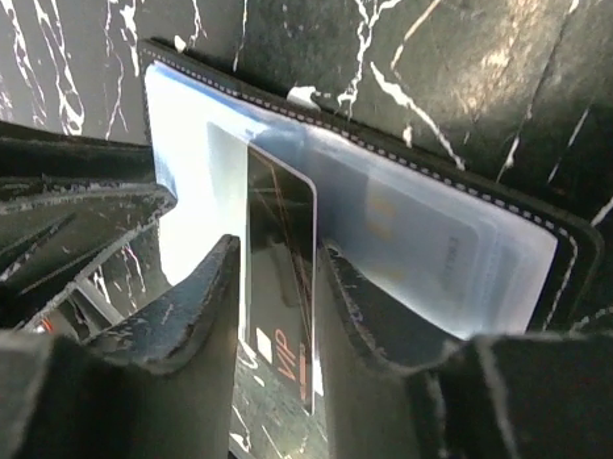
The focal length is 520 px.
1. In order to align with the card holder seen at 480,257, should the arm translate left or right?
right
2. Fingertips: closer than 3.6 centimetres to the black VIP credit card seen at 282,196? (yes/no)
yes
